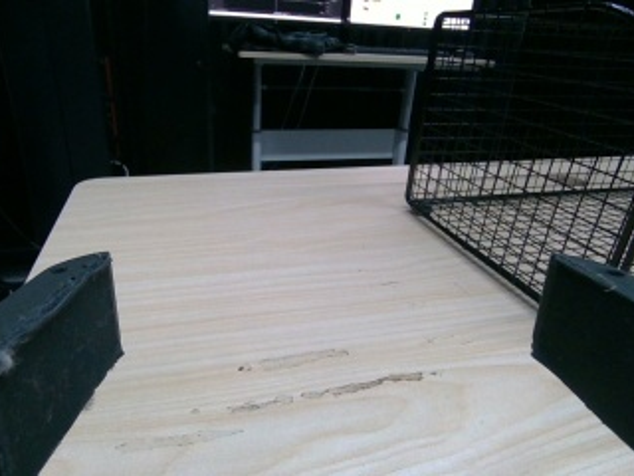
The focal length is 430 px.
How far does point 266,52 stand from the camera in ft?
5.61

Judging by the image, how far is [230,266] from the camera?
1.006 feet

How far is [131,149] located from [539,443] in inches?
72.46

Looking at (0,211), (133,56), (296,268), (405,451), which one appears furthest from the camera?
(133,56)

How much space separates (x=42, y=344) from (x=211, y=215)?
33.5 centimetres

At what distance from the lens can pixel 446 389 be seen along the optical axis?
210 millimetres

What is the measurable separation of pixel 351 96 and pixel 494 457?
2156mm

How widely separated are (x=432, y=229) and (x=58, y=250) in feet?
1.02

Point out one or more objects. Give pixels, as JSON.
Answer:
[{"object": "black wire basket", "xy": [561, 167]}]

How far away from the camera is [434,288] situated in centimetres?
29.8

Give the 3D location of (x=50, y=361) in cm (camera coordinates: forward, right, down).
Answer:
(6.2, -4.0, 1.9)

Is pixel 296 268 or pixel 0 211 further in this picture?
pixel 0 211

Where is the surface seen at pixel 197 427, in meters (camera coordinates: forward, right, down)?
(0.178, -0.051, 0.080)

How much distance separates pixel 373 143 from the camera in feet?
6.88

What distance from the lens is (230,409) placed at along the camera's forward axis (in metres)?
0.19

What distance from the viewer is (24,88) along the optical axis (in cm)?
109.1

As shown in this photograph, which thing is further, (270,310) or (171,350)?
(270,310)

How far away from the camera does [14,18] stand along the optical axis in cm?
102.3
